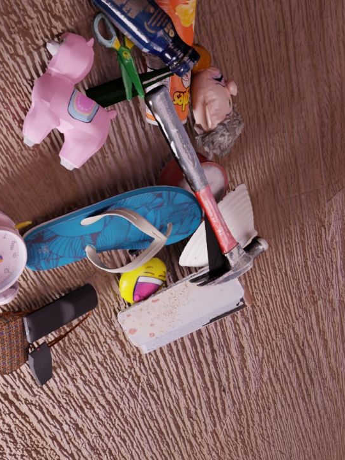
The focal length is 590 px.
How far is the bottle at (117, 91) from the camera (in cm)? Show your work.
Edge pixels: (92, 99), (171, 72)
Physical span across the line of sight ≈ 11.5 cm
Span in pixels = √((171 − 92)² + (99 − 72)²) = 83 px
Depth = focal length × physical span / span in pixels = 590 × 11.5 / 83 = 81.7 cm
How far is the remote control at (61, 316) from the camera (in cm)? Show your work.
Edge pixels: (25, 331), (96, 292)
Physical span across the line of sight ≈ 12.6 cm
Span in pixels = √((96 − 25)² + (331 − 292)²) = 81 px
Depth = focal length × physical span / span in pixels = 590 × 12.6 / 81 = 91.8 cm
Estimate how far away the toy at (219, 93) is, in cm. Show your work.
Edge pixels: (201, 45), (220, 156)
Physical span across the line of sight ≈ 17.2 cm
Span in pixels = √((220 − 201)² + (156 − 45)²) = 113 px
Depth = focal length × physical span / span in pixels = 590 × 17.2 / 113 = 89.8 cm
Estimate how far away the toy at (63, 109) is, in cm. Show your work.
Edge pixels: (93, 42), (58, 155)
Physical span across the line of sight ≈ 15.4 cm
Span in pixels = √((93 − 58)² + (155 − 42)²) = 118 px
Depth = focal length × physical span / span in pixels = 590 × 15.4 / 118 = 77.0 cm
